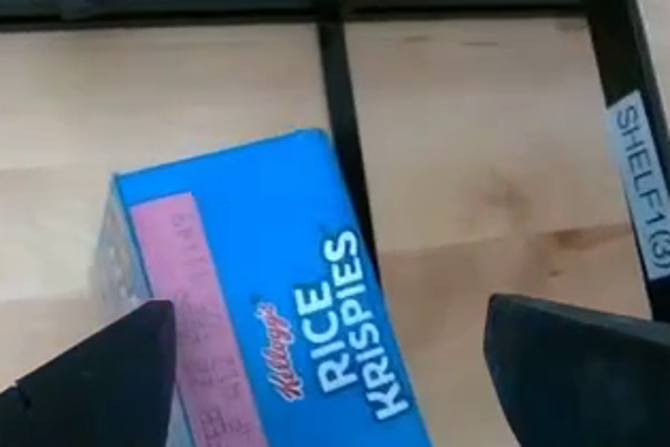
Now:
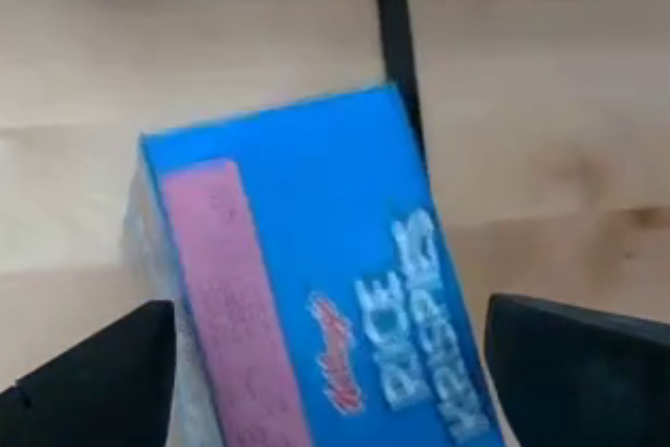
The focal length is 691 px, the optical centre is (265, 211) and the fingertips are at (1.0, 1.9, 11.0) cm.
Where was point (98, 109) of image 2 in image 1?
[68, 153]
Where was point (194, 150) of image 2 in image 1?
[160, 186]
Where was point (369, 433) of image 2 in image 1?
[308, 414]
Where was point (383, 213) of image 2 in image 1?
[316, 234]
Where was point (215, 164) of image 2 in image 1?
[179, 198]
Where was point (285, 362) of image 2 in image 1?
[237, 357]
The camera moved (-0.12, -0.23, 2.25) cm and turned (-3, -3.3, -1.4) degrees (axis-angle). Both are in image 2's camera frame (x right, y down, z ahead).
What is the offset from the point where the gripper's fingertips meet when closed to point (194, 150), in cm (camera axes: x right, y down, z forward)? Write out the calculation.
Match in image 1: (160, 186)
Lens distortion: small
Corrected for the turn = (160, 186) rotated by (3, 3.3, 1.4) degrees = (201, 148)
Disparity in x = 201 - 194 = 7 px, too small to triangulate
Estimated depth ≈ 10.0 cm
Right of the camera = (x - centre x) × depth / focal length = (194 - 265) × 10.0 / 691 = -1.0 cm
Down from the camera = (y - centre y) × depth / focal length = (150 - 211) × 10.0 / 691 = -0.9 cm
From the fingertips = (right, down, depth) - fingertips = (-1.0, -0.9, 10.0) - (1.0, 1.9, 11.0) = (-2.0, -2.8, -1.0) cm
Would closing now pinch that exact spot? no
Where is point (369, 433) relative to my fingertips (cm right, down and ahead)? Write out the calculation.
Match in image 1: (308, 414)
Lens distortion: small
Corrected for the turn = (308, 414) rotated by (3, 3.3, 1.4) degrees = (343, 378)
Disparity in y = 378 - 433 = -55 px
Pixels from centre = 378 - 211 = 167 px
Depth = (focal length × move down - pixels from centre × move ahead) / disparity = (691 × (-0.23) - 167 × 2.25) / (-55) = (-158.93 - 375.75) / (-55) = -534.68 / (-55) = 9.7 cm
Right of the camera = (x - centre x) × depth / focal length = (369 - 265) × 9.7 / 691 = 1.5 cm
Down from the camera = (y - centre y) × depth / focal length = (433 - 211) × 9.7 / 691 = 3.1 cm
From the fingertips = (right, down, depth) - fingertips = (1.5, 3.1, 9.7) - (1.0, 1.9, 11.0) = (0.5, 1.2, -1.3) cm
Would closing now pinch that exact spot? yes
